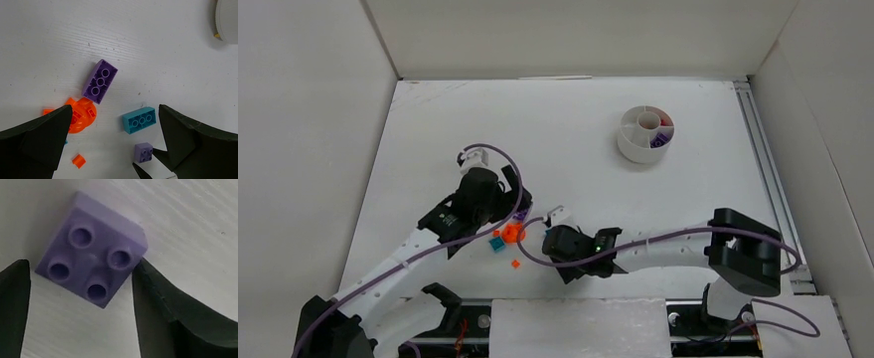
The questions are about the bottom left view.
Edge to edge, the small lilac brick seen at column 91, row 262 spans 30 mm.
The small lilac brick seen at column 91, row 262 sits 129 mm from the camera.
